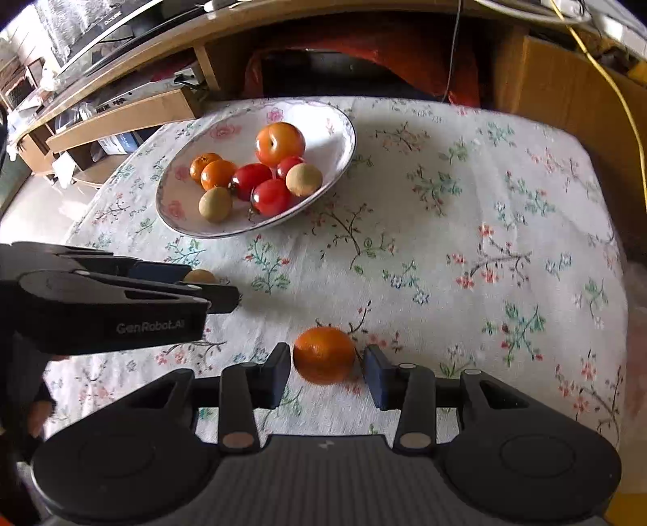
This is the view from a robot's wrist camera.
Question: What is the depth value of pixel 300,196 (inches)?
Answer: 8.2

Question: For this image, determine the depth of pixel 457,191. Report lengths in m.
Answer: 0.215

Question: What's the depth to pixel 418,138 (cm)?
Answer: 25.5

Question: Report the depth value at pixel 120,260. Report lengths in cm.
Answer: 16.4

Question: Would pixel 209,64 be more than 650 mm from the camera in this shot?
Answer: nope

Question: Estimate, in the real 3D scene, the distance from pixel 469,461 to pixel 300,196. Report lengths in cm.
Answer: 19.3

